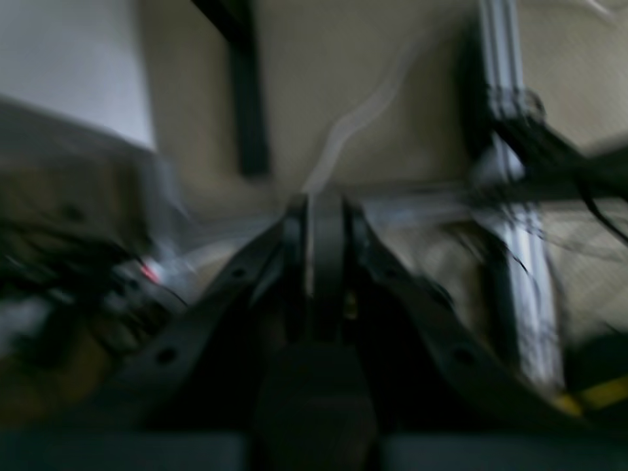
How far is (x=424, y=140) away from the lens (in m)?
0.467

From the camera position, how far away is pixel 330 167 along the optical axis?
503mm

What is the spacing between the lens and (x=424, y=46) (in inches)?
18.22

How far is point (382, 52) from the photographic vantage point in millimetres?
477

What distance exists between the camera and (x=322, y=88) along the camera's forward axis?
0.499 meters

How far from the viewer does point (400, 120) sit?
1.558ft

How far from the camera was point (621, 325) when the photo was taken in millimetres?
505

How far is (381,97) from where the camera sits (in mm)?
480

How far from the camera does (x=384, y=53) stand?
1.561 ft

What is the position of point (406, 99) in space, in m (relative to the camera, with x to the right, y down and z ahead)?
(0.123, -0.181, 0.472)
